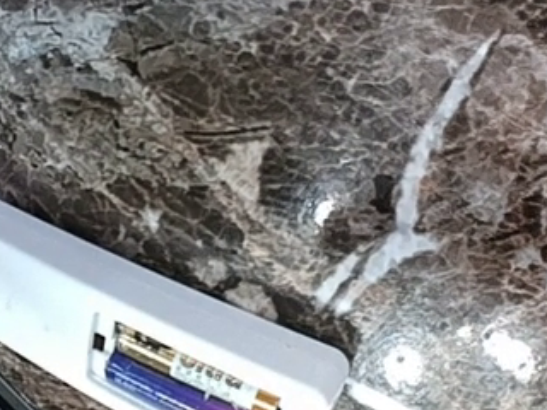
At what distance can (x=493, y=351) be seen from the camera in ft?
0.418

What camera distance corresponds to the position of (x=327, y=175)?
0.426ft

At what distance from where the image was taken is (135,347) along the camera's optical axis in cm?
13.7

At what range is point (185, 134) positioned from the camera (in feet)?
0.456

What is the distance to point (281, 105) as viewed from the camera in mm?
128

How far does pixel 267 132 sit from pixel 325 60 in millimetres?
21

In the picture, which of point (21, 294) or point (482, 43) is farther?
point (21, 294)

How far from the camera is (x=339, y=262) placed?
0.134m

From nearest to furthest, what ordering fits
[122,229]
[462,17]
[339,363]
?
1. [462,17]
2. [339,363]
3. [122,229]

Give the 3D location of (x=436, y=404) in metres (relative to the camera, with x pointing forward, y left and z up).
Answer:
(0.136, -0.041, -0.049)

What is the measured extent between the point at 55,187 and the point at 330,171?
0.080 metres

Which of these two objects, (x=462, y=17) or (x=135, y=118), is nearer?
(x=462, y=17)

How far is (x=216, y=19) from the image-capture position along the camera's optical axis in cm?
12.8

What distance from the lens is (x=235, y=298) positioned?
0.483 feet

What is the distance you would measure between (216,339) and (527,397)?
7.6 centimetres

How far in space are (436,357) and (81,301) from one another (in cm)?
8.7

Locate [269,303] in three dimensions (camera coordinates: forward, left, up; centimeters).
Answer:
(14.4, 0.1, -2.4)

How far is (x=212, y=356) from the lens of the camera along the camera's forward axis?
129 millimetres

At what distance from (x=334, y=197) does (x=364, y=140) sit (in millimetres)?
15

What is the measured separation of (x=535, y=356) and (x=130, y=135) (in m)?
0.112

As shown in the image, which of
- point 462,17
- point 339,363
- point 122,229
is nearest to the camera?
point 462,17

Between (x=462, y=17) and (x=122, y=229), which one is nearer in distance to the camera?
(x=462, y=17)

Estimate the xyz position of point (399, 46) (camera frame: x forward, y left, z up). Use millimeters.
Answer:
(116, -27, 32)
